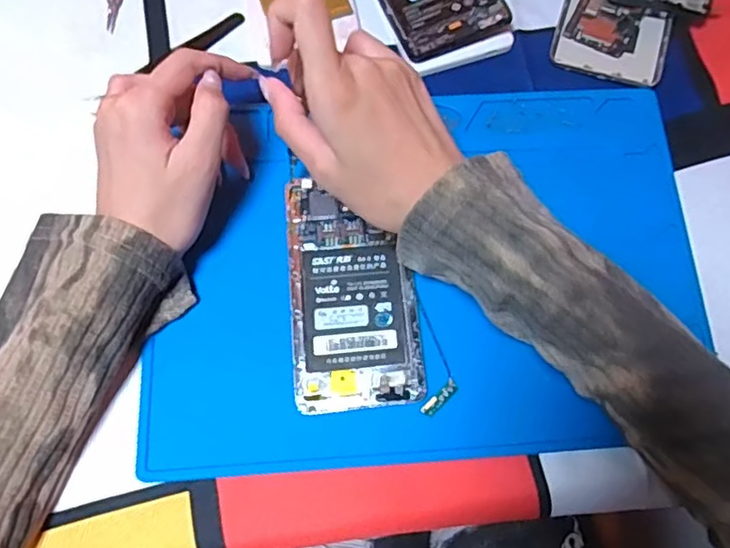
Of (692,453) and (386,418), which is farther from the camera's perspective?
(386,418)

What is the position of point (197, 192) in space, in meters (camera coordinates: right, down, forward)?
(-0.085, -0.041, 0.322)

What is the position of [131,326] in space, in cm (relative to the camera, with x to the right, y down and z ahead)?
(-12.0, 2.8, 32.3)

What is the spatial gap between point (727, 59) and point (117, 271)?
1.331ft

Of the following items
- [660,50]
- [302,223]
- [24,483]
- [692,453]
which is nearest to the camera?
[692,453]

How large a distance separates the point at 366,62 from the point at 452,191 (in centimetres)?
7.2

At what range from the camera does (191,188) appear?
0.32 m

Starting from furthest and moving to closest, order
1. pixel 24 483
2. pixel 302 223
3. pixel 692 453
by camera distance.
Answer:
pixel 302 223 > pixel 24 483 > pixel 692 453

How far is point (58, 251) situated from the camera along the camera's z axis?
1.097ft

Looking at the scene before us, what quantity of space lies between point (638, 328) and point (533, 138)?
159mm

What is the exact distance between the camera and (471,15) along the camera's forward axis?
1.315 ft

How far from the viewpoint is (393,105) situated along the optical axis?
0.29 meters

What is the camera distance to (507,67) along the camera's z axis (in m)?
0.40

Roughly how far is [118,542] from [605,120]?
1.224 ft

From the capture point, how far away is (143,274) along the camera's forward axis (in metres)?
0.32

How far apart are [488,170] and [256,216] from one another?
0.478ft

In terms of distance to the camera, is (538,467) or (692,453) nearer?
(692,453)

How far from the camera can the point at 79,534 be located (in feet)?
1.01

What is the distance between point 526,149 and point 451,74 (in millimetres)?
69

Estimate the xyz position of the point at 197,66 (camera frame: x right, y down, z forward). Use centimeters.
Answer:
(-8.7, -10.8, 33.4)

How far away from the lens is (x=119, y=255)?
1.032 feet

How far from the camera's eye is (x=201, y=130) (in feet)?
1.04
